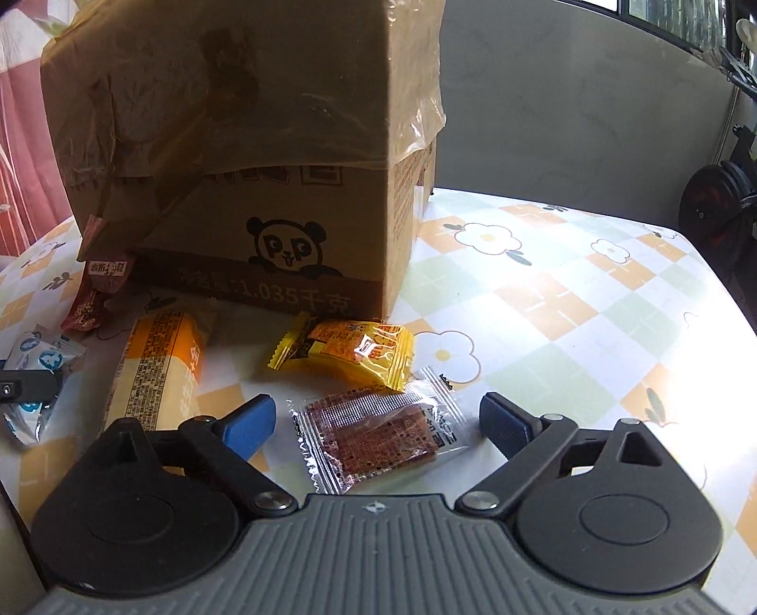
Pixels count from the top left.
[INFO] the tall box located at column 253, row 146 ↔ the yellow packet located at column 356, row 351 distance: 4.3 in.
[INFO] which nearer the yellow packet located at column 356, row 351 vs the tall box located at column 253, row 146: The tall box.
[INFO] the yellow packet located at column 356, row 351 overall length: 2.7 in.
